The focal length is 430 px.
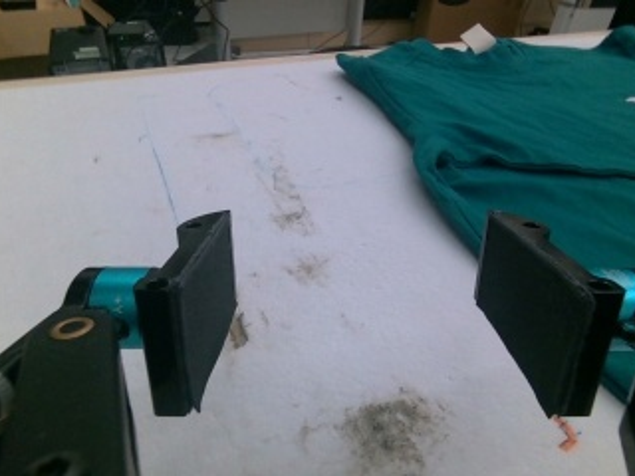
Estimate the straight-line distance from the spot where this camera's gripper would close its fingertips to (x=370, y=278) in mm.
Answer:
70

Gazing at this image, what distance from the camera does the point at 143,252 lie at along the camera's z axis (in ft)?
0.616

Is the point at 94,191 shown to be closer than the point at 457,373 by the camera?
No

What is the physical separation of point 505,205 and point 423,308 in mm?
89

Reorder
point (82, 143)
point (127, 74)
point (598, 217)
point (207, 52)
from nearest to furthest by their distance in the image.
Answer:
point (598, 217) < point (82, 143) < point (127, 74) < point (207, 52)

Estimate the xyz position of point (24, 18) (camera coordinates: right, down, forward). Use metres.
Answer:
(-1.273, -0.954, 1.866)

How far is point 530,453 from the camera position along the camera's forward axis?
0.127 meters

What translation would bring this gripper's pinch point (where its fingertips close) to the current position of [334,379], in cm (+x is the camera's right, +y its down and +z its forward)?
(-0.5, 4.0, 3.0)

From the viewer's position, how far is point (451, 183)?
9.04 inches

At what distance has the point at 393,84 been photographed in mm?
310

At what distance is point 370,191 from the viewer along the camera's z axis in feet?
0.765

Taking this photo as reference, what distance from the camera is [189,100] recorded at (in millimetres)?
319

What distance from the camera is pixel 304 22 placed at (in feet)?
5.678

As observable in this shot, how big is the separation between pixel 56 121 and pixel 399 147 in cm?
22.6

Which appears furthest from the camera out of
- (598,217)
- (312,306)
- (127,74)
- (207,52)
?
(207,52)

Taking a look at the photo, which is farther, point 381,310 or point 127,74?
point 127,74

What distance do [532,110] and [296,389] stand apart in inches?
10.75

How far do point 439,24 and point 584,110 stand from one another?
2.243m

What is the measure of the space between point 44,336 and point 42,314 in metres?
0.113

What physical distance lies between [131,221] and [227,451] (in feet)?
0.404

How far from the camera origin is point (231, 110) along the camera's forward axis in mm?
308

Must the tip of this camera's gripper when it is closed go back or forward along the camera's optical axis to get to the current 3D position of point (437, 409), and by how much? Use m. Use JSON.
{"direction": "forward", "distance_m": 0.023}

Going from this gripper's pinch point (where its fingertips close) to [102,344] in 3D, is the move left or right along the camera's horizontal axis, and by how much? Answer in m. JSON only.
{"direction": "left", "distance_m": 0.042}

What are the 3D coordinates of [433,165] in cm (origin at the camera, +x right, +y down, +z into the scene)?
(6.2, -3.9, 23.0)

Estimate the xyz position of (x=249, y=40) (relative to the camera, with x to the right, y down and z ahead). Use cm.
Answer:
(-27.5, -79.5, 173.1)

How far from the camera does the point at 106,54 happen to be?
1.288 m

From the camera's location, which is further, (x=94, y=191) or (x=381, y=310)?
(x=94, y=191)
